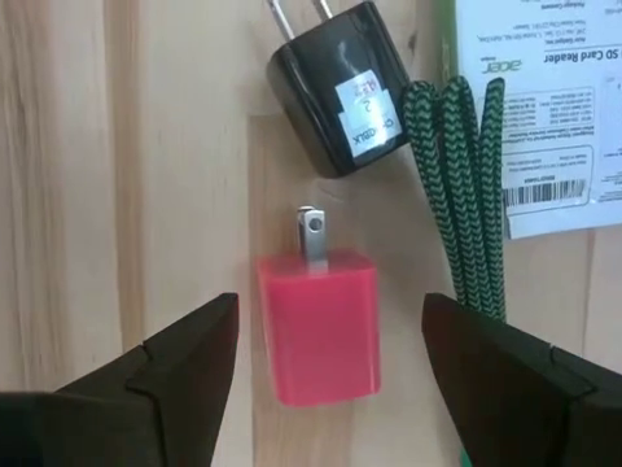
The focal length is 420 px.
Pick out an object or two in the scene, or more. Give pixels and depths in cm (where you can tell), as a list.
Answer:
- white printed flat card packet [569,110]: 14.1 cm
- small wall-charger cube [319,328]: 11.9 cm
- black plug adapter [340,84]: 11.1 cm
- green braided cable [463,182]

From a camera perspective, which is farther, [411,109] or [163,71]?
[163,71]

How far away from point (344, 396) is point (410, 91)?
0.086 metres

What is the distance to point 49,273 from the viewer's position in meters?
0.135

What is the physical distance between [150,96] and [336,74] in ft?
0.204

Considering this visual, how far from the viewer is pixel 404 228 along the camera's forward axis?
0.504 feet

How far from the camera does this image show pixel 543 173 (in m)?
0.142

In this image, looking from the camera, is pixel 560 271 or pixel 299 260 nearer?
pixel 299 260

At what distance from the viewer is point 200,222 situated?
141 millimetres

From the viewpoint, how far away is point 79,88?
129 mm

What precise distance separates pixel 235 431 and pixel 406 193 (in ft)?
0.350

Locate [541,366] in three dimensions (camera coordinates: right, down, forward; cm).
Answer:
(3.7, 2.1, 6.9)

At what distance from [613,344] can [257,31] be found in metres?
0.184

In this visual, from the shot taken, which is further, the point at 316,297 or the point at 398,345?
the point at 398,345

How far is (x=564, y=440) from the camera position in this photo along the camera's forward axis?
0.201 ft

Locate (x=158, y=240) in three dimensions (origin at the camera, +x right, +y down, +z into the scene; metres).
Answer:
(-0.051, 0.002, 0.139)

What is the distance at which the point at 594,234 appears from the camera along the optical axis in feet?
0.549

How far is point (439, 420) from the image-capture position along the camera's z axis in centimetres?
16.7
